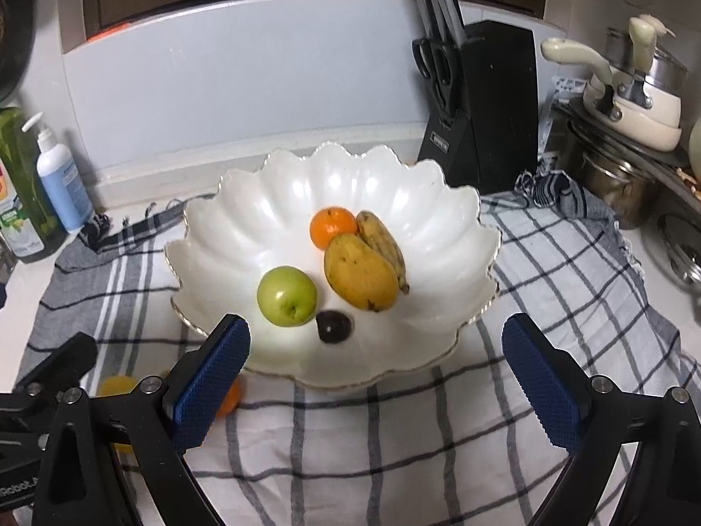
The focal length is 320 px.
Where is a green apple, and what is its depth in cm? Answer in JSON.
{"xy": [285, 296], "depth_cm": 23.8}
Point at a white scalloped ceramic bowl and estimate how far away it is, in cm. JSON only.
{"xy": [277, 189], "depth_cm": 35.2}
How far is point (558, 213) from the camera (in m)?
0.407
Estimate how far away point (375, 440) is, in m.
0.190
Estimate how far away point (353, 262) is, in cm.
26.1
